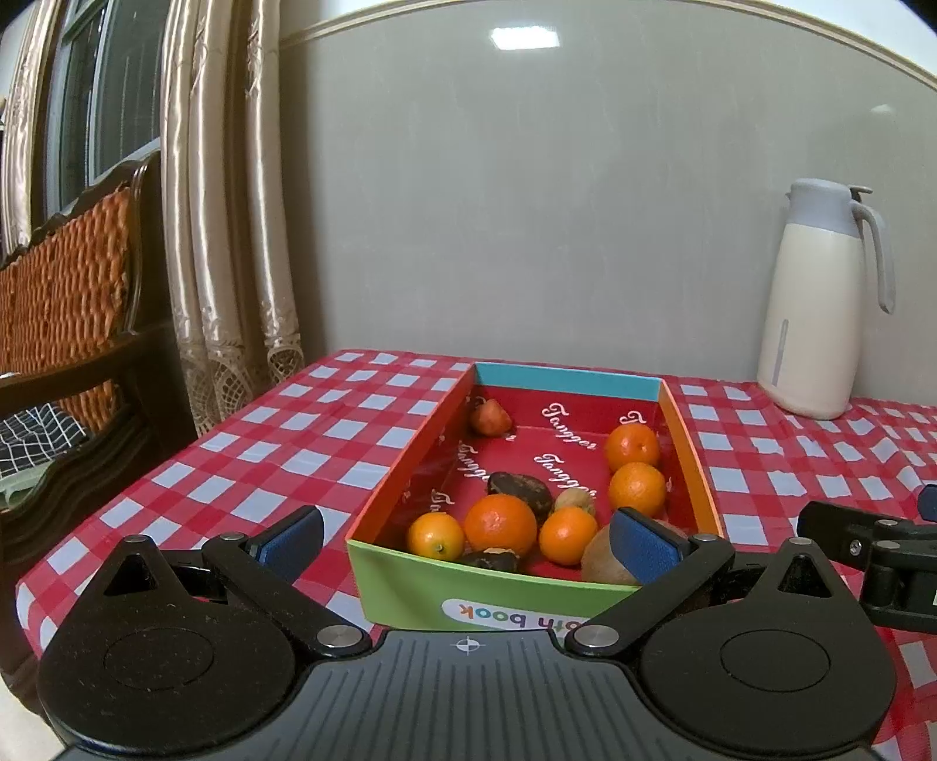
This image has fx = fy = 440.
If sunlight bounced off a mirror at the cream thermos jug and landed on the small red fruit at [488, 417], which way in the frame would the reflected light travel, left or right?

left

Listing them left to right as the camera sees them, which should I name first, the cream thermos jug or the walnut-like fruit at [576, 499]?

the walnut-like fruit

